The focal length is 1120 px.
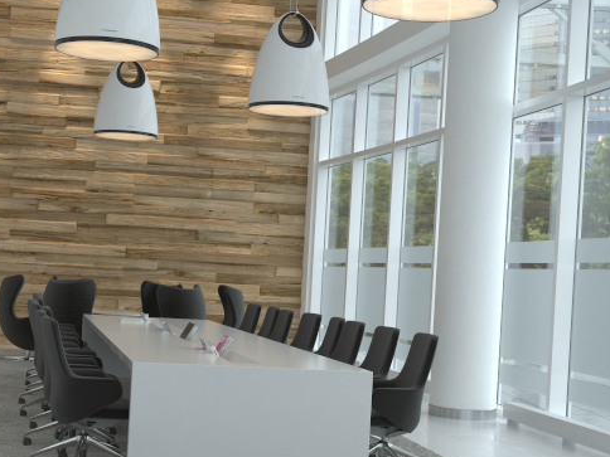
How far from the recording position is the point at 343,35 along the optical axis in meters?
18.0

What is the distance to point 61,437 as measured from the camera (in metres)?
7.50

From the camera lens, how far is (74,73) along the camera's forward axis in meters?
17.7

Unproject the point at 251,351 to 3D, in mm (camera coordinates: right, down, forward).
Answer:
(-394, 906, 8159)

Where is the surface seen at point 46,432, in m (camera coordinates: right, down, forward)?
(-1.98, 1.56, 8.35)

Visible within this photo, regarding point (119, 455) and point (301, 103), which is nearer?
point (119, 455)

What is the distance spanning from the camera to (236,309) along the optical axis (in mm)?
14994

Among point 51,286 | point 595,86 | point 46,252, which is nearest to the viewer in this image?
point 595,86

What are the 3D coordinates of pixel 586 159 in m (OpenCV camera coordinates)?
(2.55, -0.62, 10.50)

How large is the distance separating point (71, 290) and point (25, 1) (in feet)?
20.5

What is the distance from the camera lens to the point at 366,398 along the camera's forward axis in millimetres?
6965

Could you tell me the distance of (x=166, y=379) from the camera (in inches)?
263

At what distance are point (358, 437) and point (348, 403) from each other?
0.22m

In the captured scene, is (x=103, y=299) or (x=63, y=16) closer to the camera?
(x=63, y=16)

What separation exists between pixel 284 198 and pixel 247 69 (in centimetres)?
217

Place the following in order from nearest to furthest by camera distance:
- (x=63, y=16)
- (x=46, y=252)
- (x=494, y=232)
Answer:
1. (x=63, y=16)
2. (x=494, y=232)
3. (x=46, y=252)

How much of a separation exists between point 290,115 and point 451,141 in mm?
1966

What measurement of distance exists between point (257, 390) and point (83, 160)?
37.9 feet

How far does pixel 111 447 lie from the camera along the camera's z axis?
23.5ft

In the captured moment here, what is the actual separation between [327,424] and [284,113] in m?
5.96

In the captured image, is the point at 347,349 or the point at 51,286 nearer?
the point at 347,349

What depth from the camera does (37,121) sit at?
17.6 metres

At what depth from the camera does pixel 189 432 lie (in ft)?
22.0
